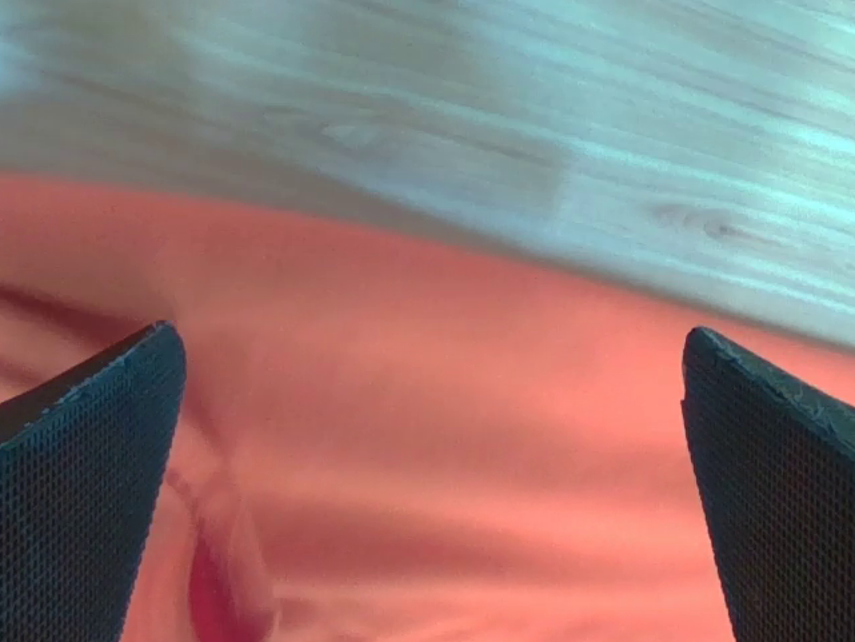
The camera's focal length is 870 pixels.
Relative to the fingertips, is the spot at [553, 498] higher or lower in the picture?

lower

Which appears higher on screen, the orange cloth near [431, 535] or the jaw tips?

the jaw tips

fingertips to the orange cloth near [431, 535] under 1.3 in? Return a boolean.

false

